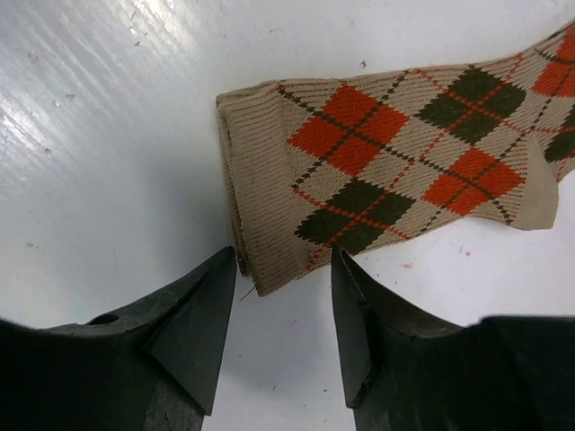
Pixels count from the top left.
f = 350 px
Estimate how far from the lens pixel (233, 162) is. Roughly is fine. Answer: approx. 13 centimeters
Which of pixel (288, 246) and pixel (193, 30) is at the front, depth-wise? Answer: pixel (193, 30)
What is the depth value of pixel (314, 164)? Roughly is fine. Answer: approx. 15 centimeters
